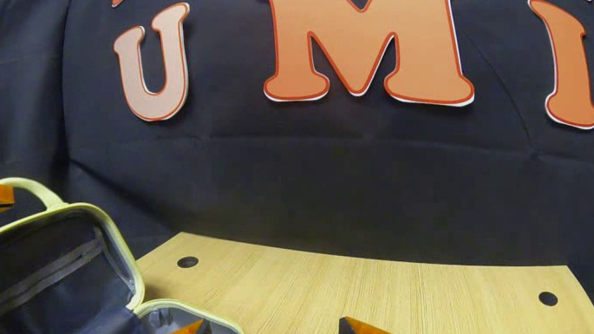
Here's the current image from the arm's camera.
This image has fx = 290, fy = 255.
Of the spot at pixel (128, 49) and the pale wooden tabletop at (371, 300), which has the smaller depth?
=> The nearer one is the pale wooden tabletop at (371, 300).
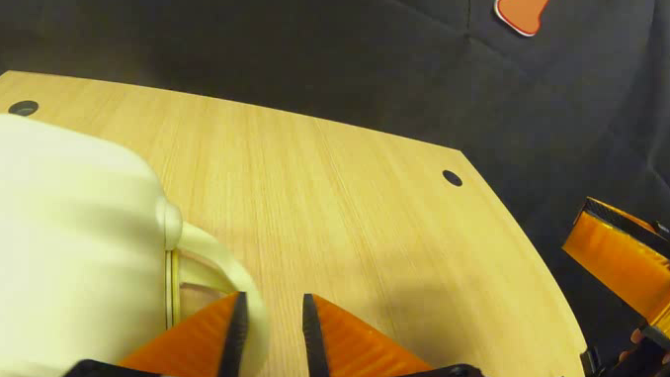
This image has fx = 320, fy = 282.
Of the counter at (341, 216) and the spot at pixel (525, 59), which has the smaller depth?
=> The nearer one is the counter at (341, 216).
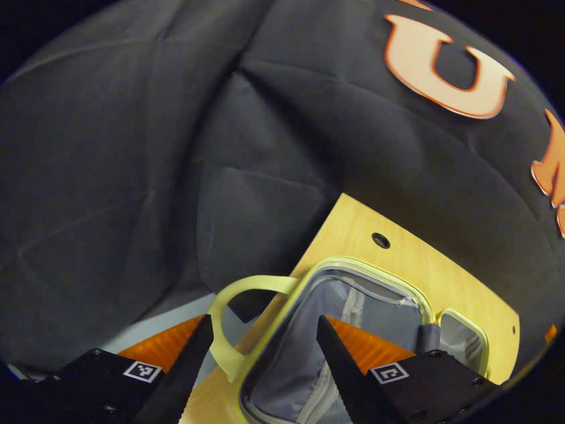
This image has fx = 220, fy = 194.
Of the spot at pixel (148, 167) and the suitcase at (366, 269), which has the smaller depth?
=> The nearer one is the suitcase at (366, 269).
